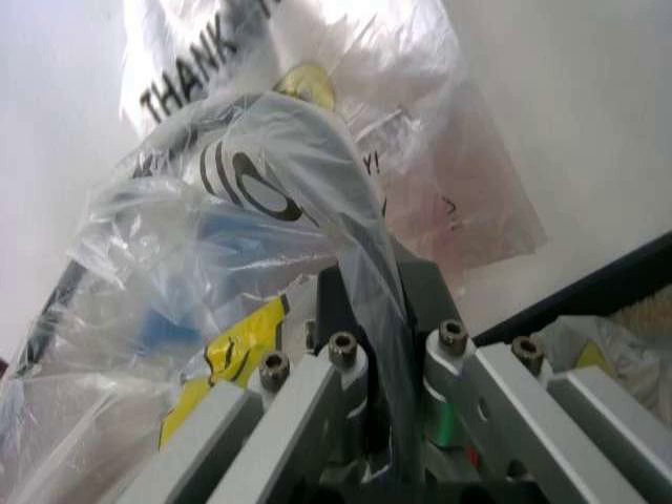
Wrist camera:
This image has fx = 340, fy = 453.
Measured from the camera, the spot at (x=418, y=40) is 22.6 centimetres away.
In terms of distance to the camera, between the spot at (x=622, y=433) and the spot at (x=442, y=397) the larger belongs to the spot at (x=442, y=397).
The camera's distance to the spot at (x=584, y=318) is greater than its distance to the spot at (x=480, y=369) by 27.6 centimetres.
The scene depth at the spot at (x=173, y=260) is 15.9 centimetres.
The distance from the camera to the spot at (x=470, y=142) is 23.3 centimetres.
